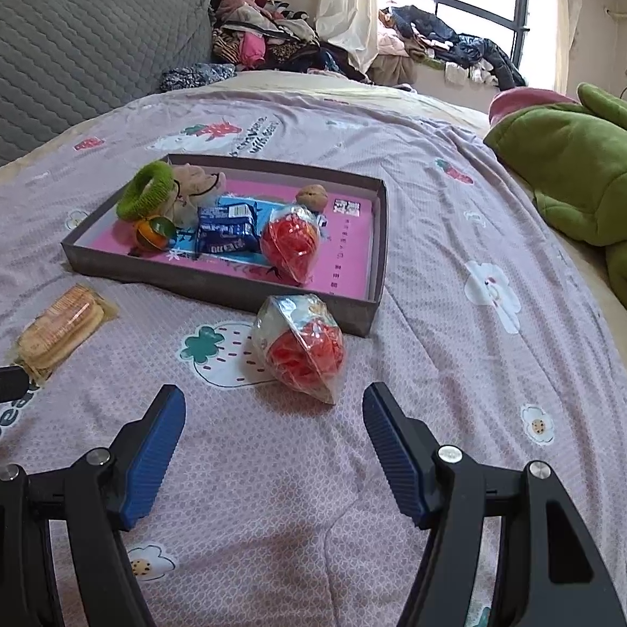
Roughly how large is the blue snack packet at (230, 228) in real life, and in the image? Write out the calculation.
Actual span ≈ 5.4 cm
Opposite edges: (197, 230), (255, 227)
Span in the image = √((255 - 197)² + (230 - 227)²) = 58 px
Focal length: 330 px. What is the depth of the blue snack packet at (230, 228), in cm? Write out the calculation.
Depth = focal length · actual span / span in the image = 330 · 5.4 / 58 = 30.7 cm
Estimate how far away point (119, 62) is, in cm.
84.6
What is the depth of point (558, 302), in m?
0.263
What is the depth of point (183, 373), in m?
0.208
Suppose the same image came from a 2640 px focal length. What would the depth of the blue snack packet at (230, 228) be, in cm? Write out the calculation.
Depth = focal length · actual span / span in the image = 2640 · 5.4 / 58 = 245.8 cm
